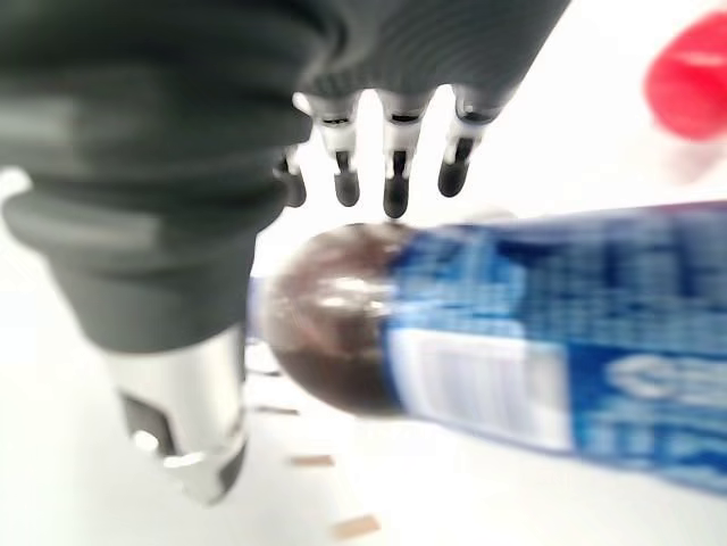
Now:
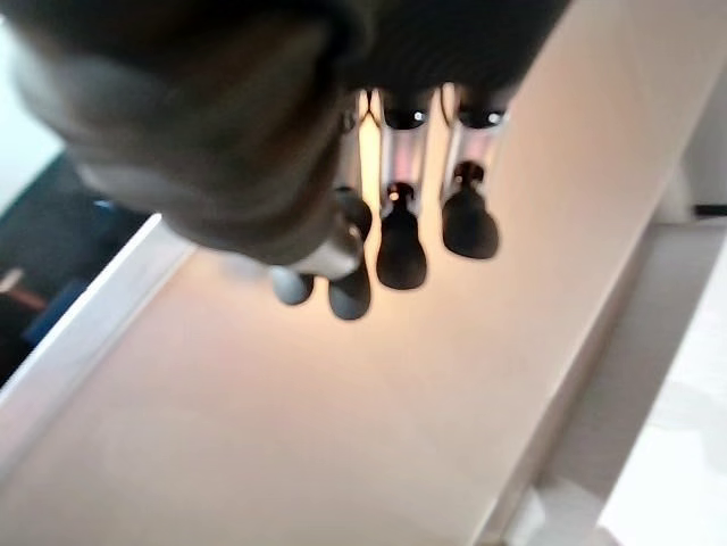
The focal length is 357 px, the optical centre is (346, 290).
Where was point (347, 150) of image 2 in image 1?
moved
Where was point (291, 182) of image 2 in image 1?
on the gripper
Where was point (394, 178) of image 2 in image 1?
moved
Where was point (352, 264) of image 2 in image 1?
moved
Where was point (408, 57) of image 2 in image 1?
on the gripper
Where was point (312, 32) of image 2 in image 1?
on the gripper
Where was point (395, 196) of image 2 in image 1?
moved
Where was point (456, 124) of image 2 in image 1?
moved
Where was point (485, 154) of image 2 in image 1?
moved
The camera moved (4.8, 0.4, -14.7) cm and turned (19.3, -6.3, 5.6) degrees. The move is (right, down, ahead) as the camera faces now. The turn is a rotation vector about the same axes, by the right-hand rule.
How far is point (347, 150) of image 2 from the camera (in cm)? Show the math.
In image 1: it moved, so can't triangulate
Depth by eye: about 12.8 cm
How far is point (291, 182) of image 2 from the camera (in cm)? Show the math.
In image 1: it moves with the camera, so can't triangulate
Depth by eye: about 6.8 cm
